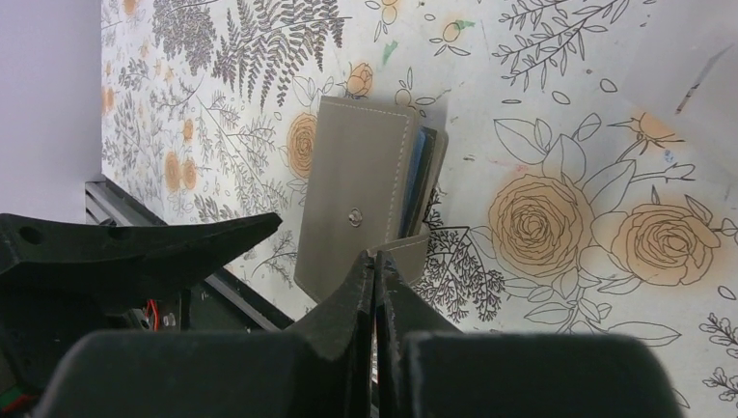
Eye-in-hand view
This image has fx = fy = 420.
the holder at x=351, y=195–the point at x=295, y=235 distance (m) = 0.085
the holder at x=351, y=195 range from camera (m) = 0.195
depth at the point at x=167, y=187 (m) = 0.417
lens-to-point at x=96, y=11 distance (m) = 0.565
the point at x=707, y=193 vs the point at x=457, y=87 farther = point at x=457, y=87
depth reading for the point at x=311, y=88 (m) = 0.246
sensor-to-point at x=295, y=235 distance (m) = 0.267
